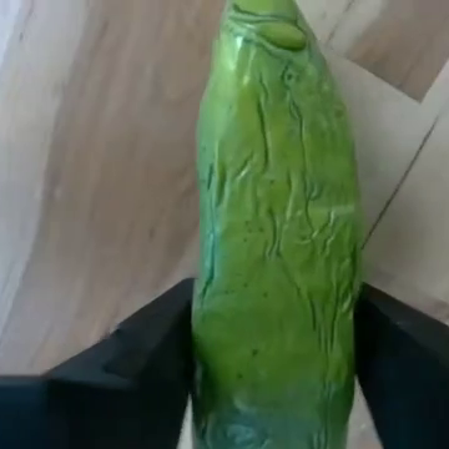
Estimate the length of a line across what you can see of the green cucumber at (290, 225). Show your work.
Real size ≈ 3.0 cm
Edge pixels: (199, 223), (360, 228)
Size in pixels = √((360 − 199)² + (228 − 223)²) = 161 px
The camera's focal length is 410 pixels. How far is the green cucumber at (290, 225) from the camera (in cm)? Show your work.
Depth = focal length × real size ÷ size in pixels = 410 × 3.0 ÷ 161 = 7.6 cm
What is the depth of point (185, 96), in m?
0.091
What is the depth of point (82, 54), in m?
0.088
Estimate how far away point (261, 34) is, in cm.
6.9
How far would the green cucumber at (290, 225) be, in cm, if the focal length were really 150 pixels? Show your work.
Depth = focal length × real size ÷ size in pixels = 150 × 3.0 ÷ 161 = 2.8 cm
